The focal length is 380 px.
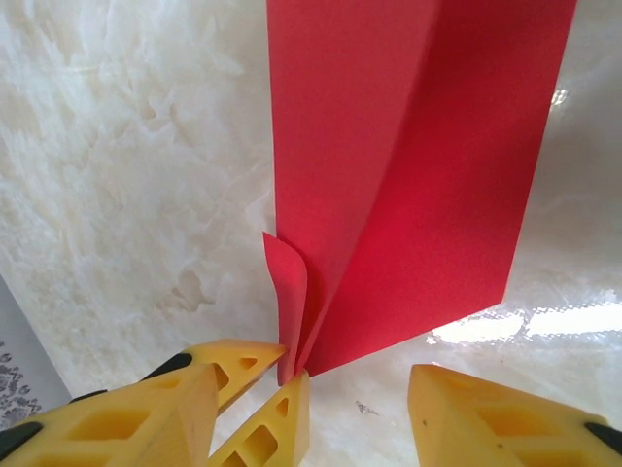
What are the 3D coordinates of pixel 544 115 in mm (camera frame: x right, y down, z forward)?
(60, -32, 98)

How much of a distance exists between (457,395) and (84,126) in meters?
0.267

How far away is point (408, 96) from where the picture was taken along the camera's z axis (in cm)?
11.3

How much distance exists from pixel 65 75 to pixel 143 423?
9.86 inches

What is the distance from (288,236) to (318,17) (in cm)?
8.5

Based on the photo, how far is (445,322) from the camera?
0.139 m

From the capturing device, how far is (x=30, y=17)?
235mm

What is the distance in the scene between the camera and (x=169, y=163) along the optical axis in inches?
8.06

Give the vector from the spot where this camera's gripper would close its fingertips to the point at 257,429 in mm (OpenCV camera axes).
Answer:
(-20, 32, 40)

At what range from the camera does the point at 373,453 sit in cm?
19.2

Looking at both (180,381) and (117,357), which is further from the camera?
(117,357)

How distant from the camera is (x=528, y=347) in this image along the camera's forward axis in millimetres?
124

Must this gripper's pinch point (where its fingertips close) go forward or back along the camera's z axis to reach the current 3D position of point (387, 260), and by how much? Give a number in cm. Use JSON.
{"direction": "forward", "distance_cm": 4.7}

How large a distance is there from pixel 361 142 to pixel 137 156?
0.492 ft

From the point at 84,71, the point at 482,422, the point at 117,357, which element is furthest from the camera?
the point at 117,357

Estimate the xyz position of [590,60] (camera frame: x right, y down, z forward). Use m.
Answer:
(0.066, -0.042, 0.089)

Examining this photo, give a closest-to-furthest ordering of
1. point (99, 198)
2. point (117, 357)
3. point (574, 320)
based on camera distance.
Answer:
point (574, 320), point (99, 198), point (117, 357)

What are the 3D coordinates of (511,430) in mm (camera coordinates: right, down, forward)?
(38, 36, 71)

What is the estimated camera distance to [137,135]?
213 millimetres

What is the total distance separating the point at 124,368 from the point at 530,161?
403mm

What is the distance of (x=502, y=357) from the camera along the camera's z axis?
0.428 ft

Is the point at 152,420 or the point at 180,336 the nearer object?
the point at 152,420

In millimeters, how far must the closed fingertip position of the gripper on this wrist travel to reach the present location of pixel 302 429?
64

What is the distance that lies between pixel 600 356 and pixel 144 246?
0.813 ft

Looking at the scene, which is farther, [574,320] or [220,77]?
[220,77]

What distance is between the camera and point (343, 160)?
13.6 centimetres

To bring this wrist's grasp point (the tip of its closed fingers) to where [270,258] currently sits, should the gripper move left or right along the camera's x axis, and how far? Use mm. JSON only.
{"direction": "left", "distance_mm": 20}
